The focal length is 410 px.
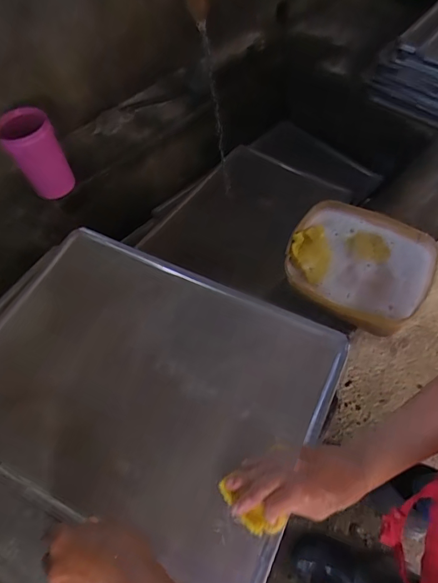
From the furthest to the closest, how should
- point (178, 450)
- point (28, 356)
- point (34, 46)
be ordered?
point (34, 46) → point (28, 356) → point (178, 450)

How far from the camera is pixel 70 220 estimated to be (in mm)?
742

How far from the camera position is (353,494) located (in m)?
0.410

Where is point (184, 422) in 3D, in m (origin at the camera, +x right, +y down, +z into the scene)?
(-0.041, 0.157, 0.512)

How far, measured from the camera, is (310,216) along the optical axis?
628 mm

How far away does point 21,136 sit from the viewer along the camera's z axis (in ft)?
2.154

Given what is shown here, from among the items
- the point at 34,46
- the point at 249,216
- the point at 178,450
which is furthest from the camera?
the point at 249,216

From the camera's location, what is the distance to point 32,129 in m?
0.661

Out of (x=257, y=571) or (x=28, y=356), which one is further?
(x=28, y=356)

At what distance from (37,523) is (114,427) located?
0.386 feet

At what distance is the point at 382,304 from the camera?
561 mm

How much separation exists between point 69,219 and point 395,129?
2.155 feet

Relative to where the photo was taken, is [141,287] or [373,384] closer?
[141,287]

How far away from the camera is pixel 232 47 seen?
2.989 ft

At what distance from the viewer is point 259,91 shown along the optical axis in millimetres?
915

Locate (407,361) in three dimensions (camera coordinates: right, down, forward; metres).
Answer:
(0.579, 0.214, 1.235)

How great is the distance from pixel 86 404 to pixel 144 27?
70.3 cm

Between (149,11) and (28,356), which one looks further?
(149,11)

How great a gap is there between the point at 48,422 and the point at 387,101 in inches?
31.33

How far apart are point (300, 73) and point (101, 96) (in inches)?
16.91

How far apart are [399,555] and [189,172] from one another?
0.843m

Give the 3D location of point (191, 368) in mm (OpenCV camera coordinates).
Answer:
(-34, 97, 533)

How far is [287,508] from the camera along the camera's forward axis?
416 millimetres
